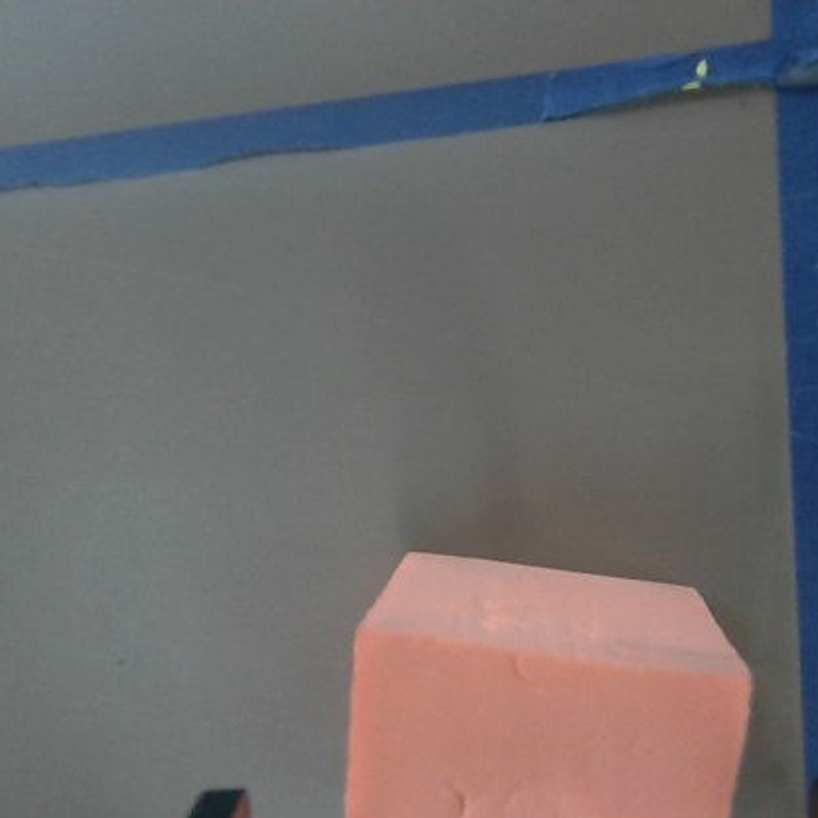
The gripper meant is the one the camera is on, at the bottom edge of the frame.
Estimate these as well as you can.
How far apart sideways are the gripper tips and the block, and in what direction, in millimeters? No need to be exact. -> 3 mm right.
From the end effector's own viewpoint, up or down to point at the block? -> Up, in its own frame.
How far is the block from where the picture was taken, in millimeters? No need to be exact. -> About 141 mm.
